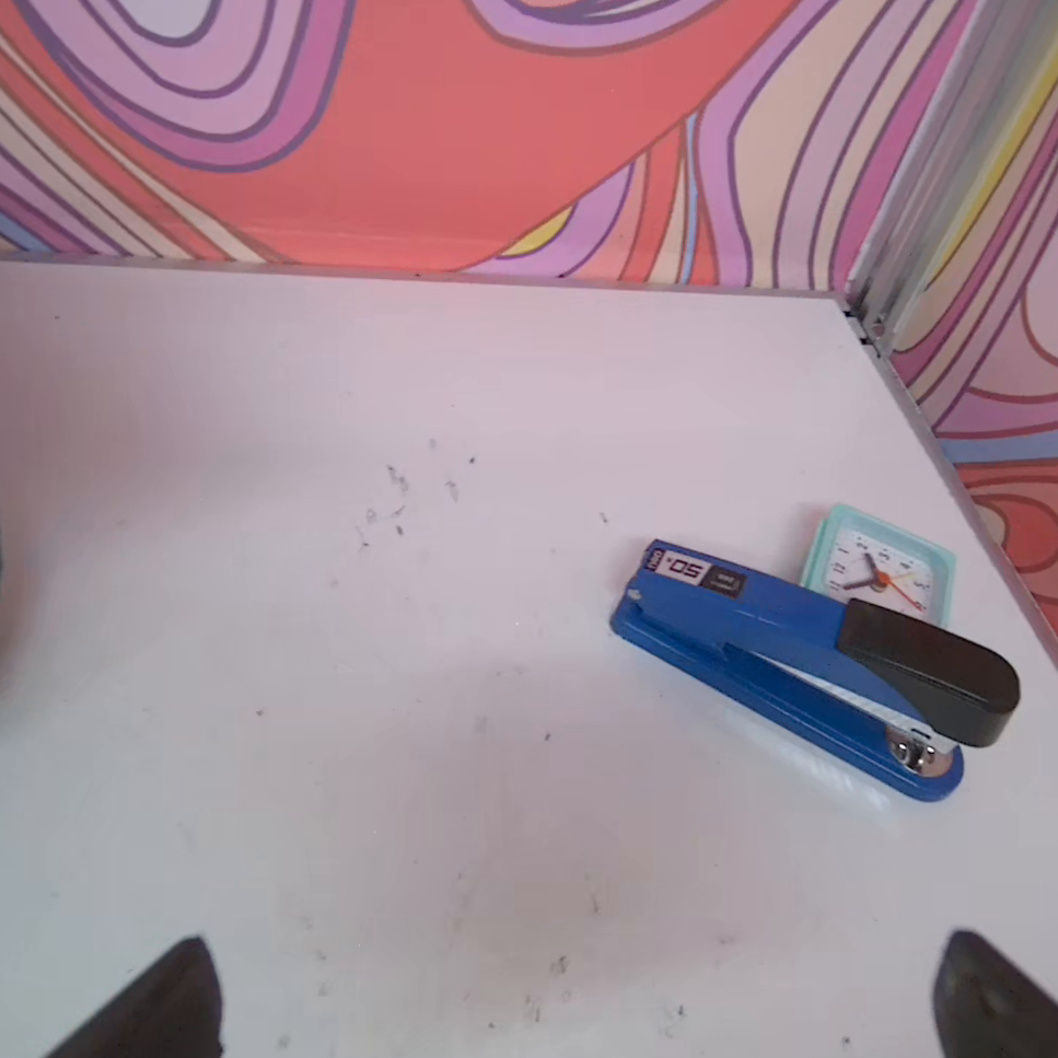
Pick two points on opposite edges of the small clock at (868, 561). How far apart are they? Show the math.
True size ~ 6.7 cm
Edge pixels: (812, 540), (952, 594)
Size in the image = sqrt((952 - 812)**2 + (594 - 540)**2) = 150 px
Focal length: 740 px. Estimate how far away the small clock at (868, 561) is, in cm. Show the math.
Distance = focal length * true size / size in the image = 740 * 6.7 / 150 = 33.1 cm
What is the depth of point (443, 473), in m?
0.36
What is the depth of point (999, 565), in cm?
40.0
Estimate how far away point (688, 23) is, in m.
0.41
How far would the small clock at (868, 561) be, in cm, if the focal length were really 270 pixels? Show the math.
Distance = focal length * true size / size in the image = 270 * 6.7 / 150 = 12.1 cm
